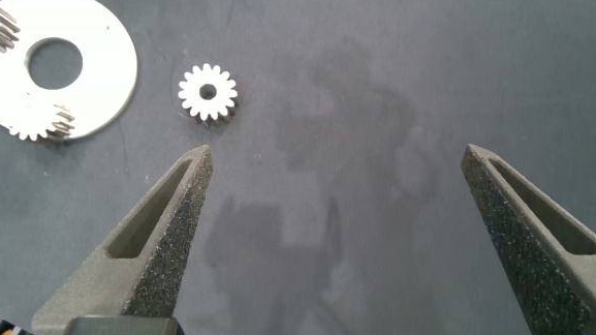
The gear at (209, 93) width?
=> Roughly 1.9 inches
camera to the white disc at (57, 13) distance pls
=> Roughly 11.9 inches
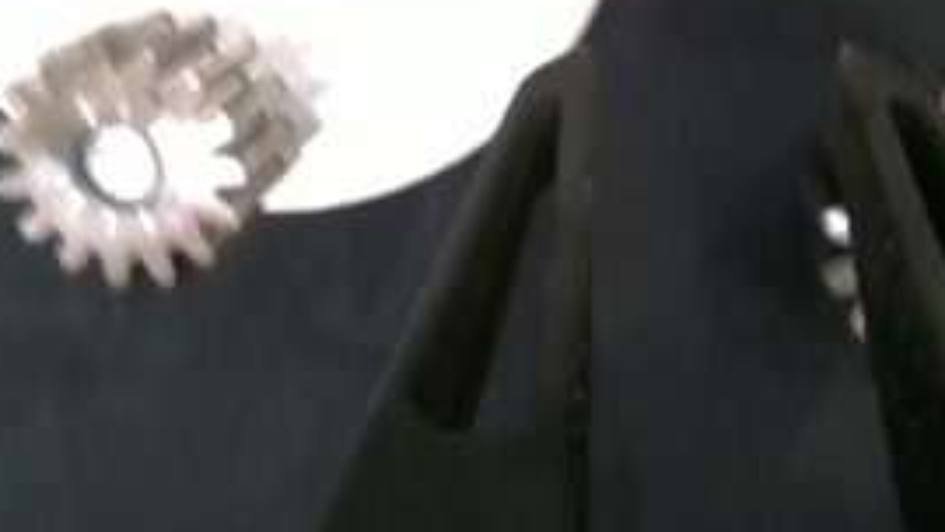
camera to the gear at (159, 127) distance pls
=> Roughly 7.2 inches
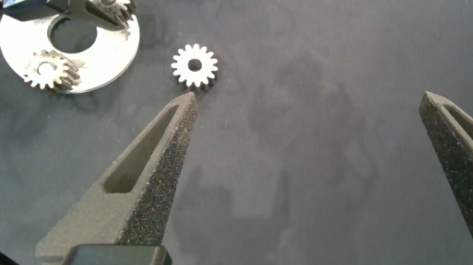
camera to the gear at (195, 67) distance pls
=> Roughly 13.8 inches
